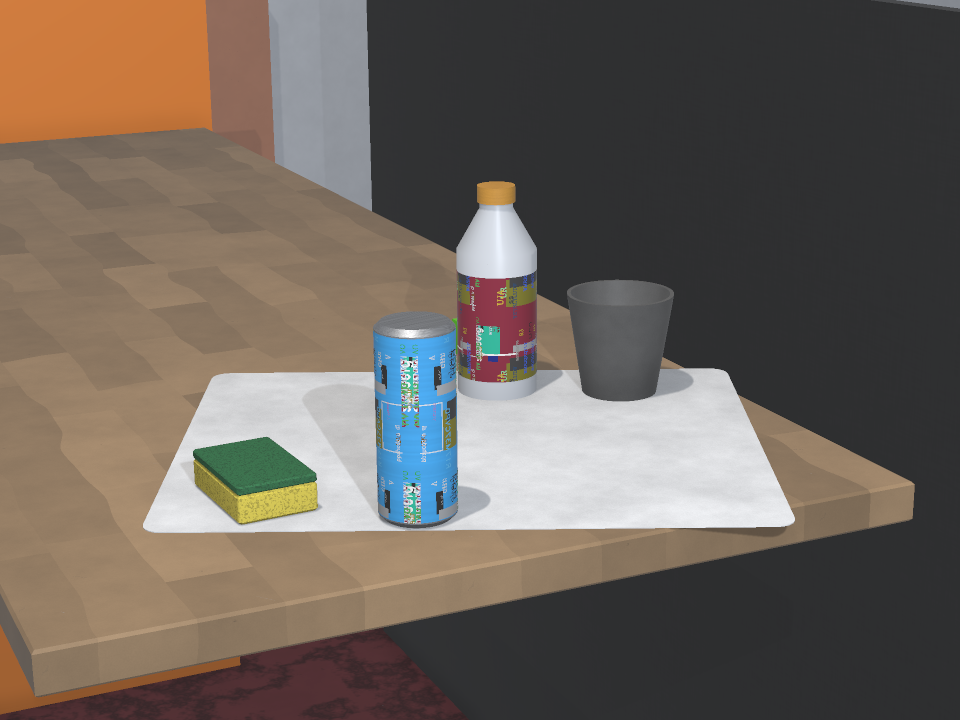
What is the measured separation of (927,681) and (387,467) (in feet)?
2.55

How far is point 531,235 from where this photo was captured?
237.2cm

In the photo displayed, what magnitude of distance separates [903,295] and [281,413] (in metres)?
0.62

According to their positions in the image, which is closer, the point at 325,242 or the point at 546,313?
the point at 546,313

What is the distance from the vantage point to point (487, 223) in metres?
1.39

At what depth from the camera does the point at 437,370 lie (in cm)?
113.1

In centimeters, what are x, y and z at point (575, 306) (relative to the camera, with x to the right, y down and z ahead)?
(7.5, -4.2, 139.9)

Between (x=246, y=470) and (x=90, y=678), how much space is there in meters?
0.22

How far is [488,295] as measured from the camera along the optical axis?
1393 mm

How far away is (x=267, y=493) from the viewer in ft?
3.84

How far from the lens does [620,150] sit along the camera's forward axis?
2122 millimetres

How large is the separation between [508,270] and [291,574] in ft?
1.25

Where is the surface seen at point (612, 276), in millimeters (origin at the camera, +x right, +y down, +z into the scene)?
(162, -102, 2181)

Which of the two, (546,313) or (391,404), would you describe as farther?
(546,313)

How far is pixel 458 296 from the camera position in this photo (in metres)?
1.42

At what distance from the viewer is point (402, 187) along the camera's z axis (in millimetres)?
2766

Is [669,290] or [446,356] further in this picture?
[669,290]

